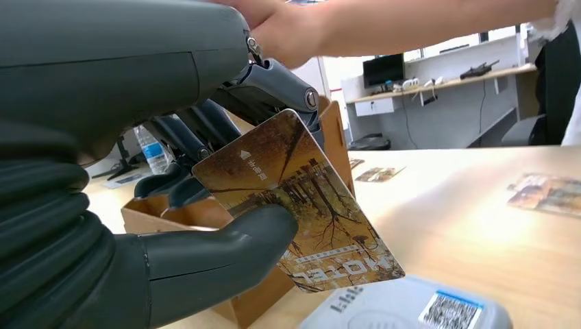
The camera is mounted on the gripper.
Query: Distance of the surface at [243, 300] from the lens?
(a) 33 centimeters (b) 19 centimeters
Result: (b) 19 centimeters
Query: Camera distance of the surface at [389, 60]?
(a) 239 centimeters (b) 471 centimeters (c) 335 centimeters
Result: (a) 239 centimeters
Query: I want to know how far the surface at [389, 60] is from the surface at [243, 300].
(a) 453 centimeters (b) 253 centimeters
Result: (b) 253 centimeters
